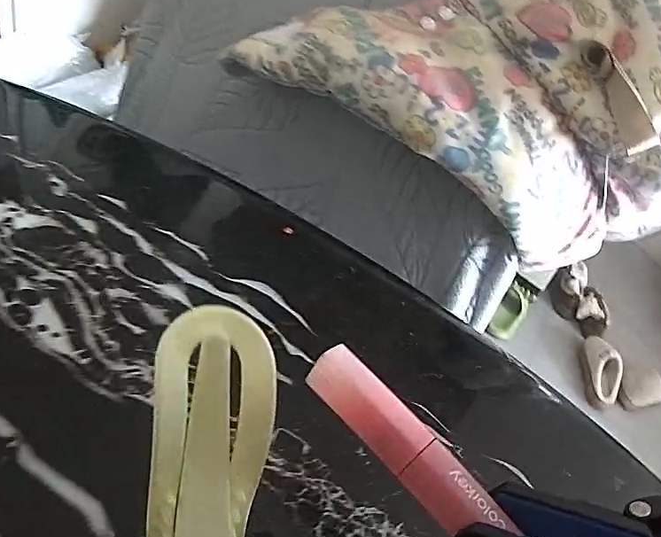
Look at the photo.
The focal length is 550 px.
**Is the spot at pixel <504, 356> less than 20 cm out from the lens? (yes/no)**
No

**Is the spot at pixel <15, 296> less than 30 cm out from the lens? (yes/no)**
Yes

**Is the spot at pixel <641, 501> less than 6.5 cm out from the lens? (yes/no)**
No

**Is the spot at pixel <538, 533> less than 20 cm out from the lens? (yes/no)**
Yes

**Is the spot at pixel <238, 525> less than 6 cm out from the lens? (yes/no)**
No

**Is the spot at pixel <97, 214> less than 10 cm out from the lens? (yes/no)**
No

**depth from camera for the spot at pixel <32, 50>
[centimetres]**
161.7 cm or so.

